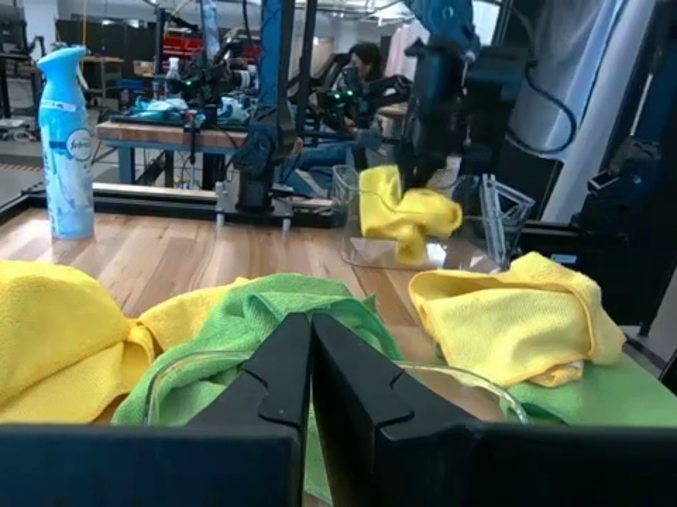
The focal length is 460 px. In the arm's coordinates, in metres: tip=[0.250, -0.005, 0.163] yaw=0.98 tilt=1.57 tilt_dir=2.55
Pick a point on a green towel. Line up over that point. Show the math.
Green towel: at (617, 396)
Going straight down, the gripper lands: below the image
Error right in the image ~ 0.274 m
Error up in the image ~ 0.204 m
Image right, in the arm's axes = (cos(yaw), sin(yaw)) = (cos(0.98), sin(0.98)) = (0.557, 0.830)
Image up, in the arm's axes = (-sin(yaw), cos(yaw)) = (-0.830, 0.557)
Move = error right * image right + error up * image up = 0.274 * (0.557, 0.830) + 0.204 * (-0.830, 0.557) = (-0.017, 0.341) m
Goal = tip + move = (0.250, -0.005) + (-0.017, 0.341) = (0.233, 0.336) m
Distance to move = sqrt((-0.017)**2 + 0.341**2) = 0.341 m
Lined up to begin with (within 0.02 m)? 0.341 >= 0.02, so no
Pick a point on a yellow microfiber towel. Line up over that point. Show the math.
Yellow microfiber towel: at (3, 342)
Going straight down, the gripper lands: below the image
Error right in the image ~ -0.182 m
Error up in the image ~ 0.166 m
Image right, in the arm's axes = (cos(yaw), sin(yaw)) = (cos(0.98), sin(0.98)) = (0.557, 0.830)
Image up, in the arm's axes = (-sin(yaw), cos(yaw)) = (-0.830, 0.557)
Move = error right * image right + error up * image up = -0.182 * (0.557, 0.830) + 0.166 * (-0.830, 0.557) = (-0.239, -0.059) m
Goal = tip + move = (0.250, -0.005) + (-0.239, -0.059) = (0.011, -0.064) m
Distance to move = sqrt((-0.239)**2 + (-0.059)**2) = 0.246 m
Lined up to begin with (within 0.02 m)? 0.246 >= 0.02, so no
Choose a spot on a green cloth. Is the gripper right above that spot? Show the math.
Green cloth: at (257, 303)
Going straight down, the gripper lands: below the image
Error right in the image ~ -0.016 m
Error up in the image ~ 0.223 m
Image right, in the arm's axes = (cos(yaw), sin(yaw)) = (cos(0.98), sin(0.98)) = (0.557, 0.830)
Image up, in the arm's axes = (-sin(yaw), cos(yaw)) = (-0.830, 0.557)
Move = error right * image right + error up * image up = -0.016 * (0.557, 0.830) + 0.223 * (-0.830, 0.557) = (-0.194, 0.111) m
Goal = tip + move = (0.250, -0.005) + (-0.194, 0.111) = (0.056, 0.106) m
Distance to move = sqrt((-0.194)**2 + 0.111**2) = 0.224 m
Lined up (within 0.02 m)? 0.224 >= 0.02, so no
